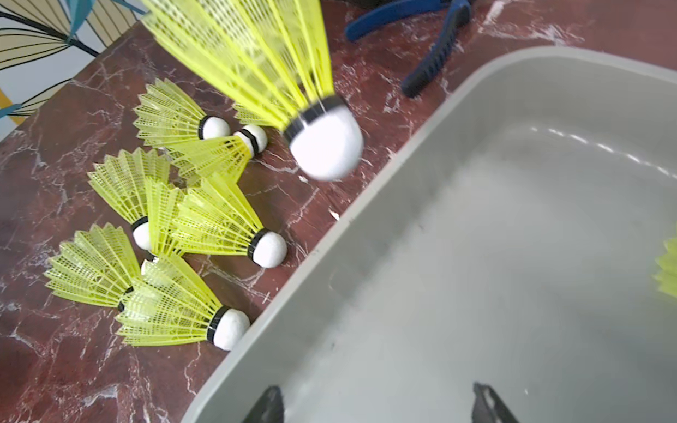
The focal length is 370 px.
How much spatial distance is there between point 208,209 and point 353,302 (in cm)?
12.7

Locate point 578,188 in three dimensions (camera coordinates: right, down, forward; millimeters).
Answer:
(168, -15, 240)

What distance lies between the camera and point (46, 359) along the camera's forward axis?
13.49 inches

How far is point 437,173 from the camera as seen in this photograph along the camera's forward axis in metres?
0.255

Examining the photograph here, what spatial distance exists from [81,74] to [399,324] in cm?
55.7

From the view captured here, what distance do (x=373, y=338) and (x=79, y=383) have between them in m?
0.244

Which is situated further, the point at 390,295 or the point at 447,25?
the point at 447,25

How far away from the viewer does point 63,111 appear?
51.3cm

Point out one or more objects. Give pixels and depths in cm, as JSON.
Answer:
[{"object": "box floor", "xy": [377, 392], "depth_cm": 23.4}]

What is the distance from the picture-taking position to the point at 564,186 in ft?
0.798

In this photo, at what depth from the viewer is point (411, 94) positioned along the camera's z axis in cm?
32.3

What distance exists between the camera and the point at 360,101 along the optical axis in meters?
0.347

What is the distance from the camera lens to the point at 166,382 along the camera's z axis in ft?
0.964

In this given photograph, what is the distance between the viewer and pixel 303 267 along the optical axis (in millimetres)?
221

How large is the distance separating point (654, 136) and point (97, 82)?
2.019 feet

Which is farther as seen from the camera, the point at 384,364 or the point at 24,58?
the point at 24,58

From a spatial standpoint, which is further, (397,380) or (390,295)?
(390,295)

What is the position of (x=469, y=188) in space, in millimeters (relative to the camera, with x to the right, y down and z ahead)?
(99, -16, 267)
